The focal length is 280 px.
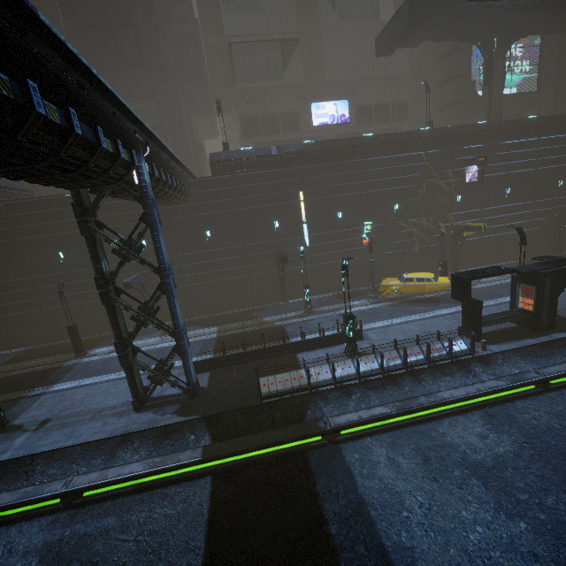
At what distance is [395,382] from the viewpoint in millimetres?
13555

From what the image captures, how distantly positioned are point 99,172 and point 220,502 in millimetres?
11803

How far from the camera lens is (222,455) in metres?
10.8

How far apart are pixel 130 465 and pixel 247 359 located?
24.0ft

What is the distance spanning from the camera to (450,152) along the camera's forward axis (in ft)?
87.5

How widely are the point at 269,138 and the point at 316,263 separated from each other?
21.3 metres

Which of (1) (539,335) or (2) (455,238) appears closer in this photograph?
(1) (539,335)

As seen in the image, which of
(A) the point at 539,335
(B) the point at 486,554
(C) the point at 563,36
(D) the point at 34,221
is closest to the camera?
(B) the point at 486,554

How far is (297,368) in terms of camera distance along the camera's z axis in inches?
604

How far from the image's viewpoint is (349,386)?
43.9 feet

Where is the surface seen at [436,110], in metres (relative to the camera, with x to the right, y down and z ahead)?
(21.77, -24.53, 40.16)

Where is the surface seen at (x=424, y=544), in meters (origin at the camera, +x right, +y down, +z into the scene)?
(3.88, 7.19, 7.79)

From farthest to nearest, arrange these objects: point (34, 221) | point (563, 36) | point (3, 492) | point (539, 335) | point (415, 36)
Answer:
point (563, 36) > point (415, 36) > point (34, 221) > point (539, 335) > point (3, 492)

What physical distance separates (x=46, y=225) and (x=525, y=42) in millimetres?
57583

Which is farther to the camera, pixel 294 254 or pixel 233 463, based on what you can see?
pixel 294 254

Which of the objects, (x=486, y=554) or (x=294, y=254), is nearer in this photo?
(x=486, y=554)

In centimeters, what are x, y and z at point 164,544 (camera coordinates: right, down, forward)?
(-362, 802, 868)

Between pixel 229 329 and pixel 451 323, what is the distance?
50.9 ft

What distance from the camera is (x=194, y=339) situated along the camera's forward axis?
21250 millimetres

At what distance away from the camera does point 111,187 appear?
11422mm

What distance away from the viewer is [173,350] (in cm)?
1320

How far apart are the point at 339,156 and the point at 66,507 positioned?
28.2m

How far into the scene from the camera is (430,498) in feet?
29.3
